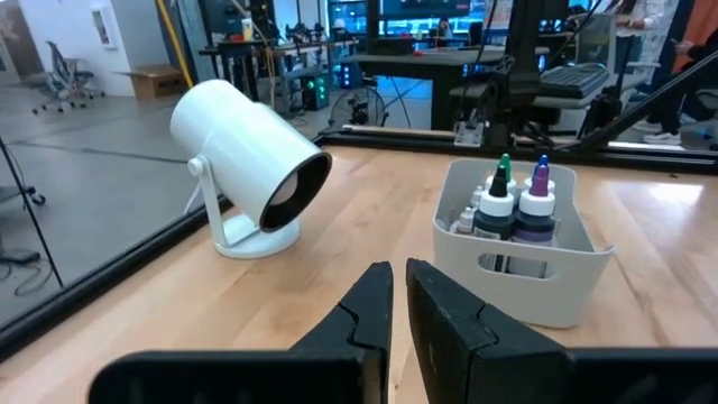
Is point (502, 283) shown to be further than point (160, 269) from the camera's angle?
No

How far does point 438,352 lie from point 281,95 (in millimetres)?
4548

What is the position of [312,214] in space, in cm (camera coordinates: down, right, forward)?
(1.2, -7.0, 51.5)

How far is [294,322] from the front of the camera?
326 mm

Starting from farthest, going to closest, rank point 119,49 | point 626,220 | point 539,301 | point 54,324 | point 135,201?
1. point 119,49
2. point 135,201
3. point 626,220
4. point 54,324
5. point 539,301

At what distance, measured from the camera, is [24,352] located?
0.30 metres

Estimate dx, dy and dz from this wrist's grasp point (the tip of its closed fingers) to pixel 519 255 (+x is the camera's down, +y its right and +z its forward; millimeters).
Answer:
(19, 113, 172)

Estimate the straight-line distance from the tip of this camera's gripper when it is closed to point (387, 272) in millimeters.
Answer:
15

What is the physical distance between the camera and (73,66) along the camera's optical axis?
16.241ft

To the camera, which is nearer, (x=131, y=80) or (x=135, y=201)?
(x=135, y=201)

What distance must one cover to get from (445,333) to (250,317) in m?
0.30

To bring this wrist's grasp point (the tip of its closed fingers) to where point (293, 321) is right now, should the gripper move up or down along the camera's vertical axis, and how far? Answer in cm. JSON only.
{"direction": "down", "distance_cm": 8.5}

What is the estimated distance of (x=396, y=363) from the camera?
0.28 meters

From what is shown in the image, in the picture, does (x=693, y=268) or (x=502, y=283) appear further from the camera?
(x=693, y=268)

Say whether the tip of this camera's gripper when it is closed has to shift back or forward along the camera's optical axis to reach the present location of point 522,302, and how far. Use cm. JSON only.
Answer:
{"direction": "forward", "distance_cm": 19.6}

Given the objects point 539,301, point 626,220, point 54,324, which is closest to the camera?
point 539,301

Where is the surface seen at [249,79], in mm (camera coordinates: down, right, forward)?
(-1439, -1272, 4105)

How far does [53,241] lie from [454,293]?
104.43 inches

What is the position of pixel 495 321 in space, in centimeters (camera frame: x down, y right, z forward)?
(2.2, 2.5, 6.8)

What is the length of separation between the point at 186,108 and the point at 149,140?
159.10 inches

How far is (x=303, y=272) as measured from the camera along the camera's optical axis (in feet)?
1.29

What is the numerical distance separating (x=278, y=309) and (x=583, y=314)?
28.0 centimetres

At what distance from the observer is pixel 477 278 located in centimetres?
30.7

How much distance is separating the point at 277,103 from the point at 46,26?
11.022ft

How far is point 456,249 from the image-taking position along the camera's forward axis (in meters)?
0.30

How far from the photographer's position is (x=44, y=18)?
4688 millimetres

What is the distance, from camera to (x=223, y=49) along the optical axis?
12.704 ft
